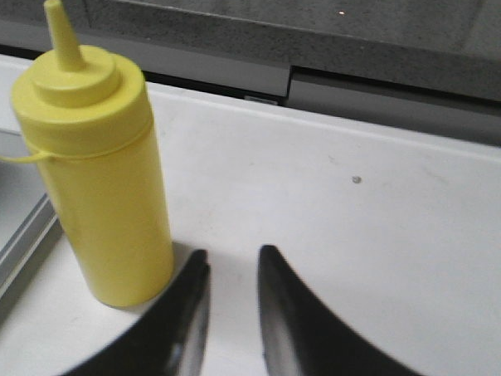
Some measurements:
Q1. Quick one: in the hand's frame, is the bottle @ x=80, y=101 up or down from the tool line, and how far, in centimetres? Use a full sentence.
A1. In the end effector's frame, the vertical correction needed to align with the bottle @ x=80, y=101 is 3.6 cm up.

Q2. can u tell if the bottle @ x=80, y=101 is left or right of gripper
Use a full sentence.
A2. For alignment with the bottle @ x=80, y=101, the direction of travel is left.

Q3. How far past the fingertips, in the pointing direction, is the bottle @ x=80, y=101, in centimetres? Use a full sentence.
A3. The along-axis distance from the fingertips to the bottle @ x=80, y=101 works out to 7.4 cm.

